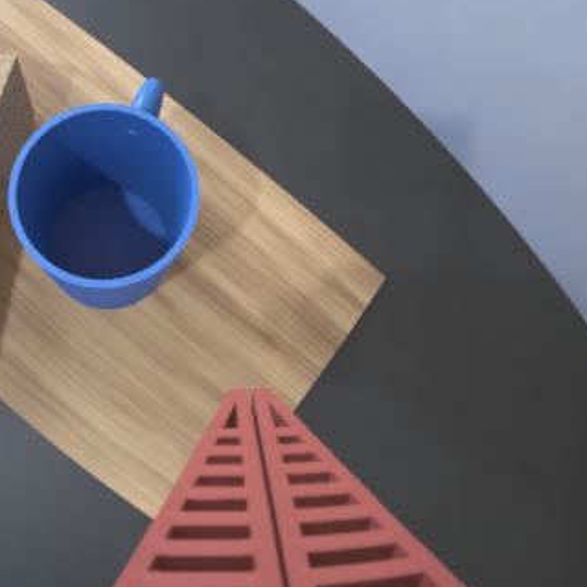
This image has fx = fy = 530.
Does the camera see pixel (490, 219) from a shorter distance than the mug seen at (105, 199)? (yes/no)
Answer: no
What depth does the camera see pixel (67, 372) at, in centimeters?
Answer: Estimated at 28.0 centimeters.
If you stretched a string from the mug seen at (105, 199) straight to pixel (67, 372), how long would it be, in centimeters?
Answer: Around 10.4 centimeters, point to point.
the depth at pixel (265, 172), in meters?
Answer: That's 0.334 meters.
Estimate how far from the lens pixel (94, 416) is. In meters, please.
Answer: Maybe 0.283 meters.
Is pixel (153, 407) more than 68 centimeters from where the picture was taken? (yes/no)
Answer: no
